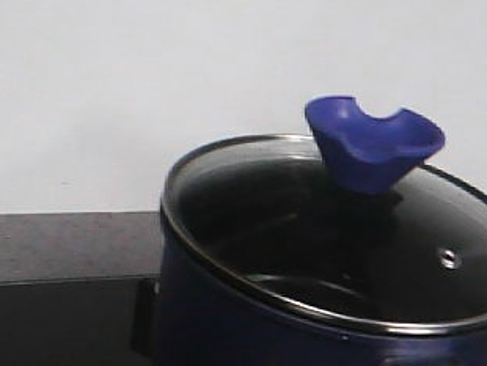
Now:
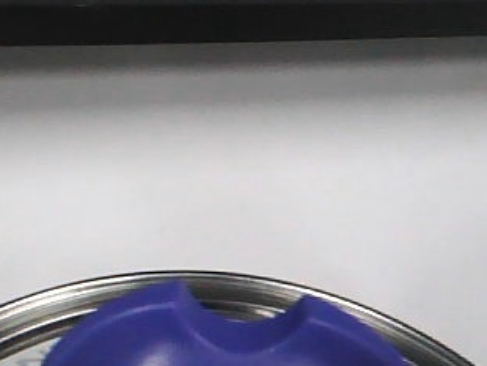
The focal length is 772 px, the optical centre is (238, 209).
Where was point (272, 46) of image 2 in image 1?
out of view
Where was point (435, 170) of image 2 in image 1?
out of view
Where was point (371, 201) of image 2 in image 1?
out of view
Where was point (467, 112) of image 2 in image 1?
out of view
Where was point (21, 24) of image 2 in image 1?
out of view
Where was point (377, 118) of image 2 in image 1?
out of view
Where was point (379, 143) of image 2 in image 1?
out of view
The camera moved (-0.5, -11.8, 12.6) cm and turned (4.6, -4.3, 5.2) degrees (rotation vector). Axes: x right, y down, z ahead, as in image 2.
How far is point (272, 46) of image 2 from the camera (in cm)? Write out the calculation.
In image 1: out of view, so can't triangulate
Depth by eye ≈ 39.1 cm
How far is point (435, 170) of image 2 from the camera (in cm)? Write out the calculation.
In image 1: out of view, so can't triangulate
Depth by eye ≈ 45.2 cm
